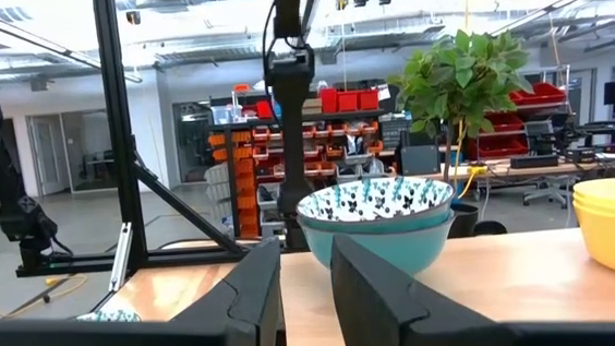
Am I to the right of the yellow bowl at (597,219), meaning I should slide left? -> No.
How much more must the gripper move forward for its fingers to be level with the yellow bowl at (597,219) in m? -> 0.148 metres.
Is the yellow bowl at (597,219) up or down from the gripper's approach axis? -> Down.
